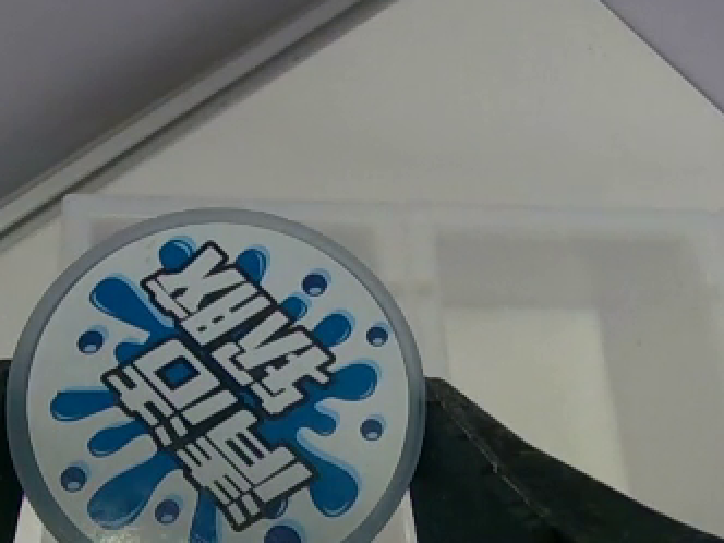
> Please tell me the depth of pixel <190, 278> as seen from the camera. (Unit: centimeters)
13.9 centimeters.
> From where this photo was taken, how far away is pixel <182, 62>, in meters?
0.437 meters.
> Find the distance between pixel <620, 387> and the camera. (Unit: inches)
15.0 inches.
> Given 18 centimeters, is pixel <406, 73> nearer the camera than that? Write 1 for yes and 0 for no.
0
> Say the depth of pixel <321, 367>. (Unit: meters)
0.132 meters.
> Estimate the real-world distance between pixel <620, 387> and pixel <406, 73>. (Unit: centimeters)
18.0 centimeters.
